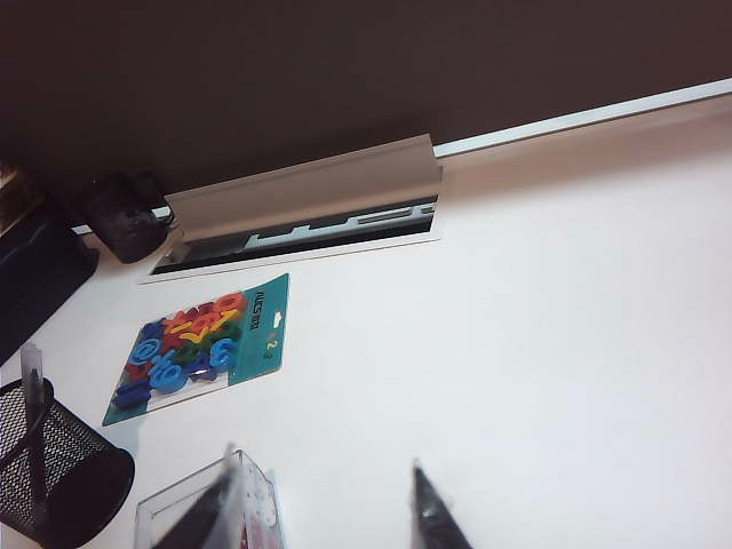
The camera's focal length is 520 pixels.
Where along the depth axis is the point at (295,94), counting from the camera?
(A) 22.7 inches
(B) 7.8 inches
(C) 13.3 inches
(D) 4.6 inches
(A)

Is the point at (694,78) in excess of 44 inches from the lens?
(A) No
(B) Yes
(A)

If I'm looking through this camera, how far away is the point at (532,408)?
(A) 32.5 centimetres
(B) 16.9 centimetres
(A)

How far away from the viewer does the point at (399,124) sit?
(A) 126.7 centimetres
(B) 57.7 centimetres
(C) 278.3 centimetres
(B)

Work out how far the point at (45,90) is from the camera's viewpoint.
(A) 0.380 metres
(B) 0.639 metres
(B)

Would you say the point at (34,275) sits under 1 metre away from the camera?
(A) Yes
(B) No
(A)

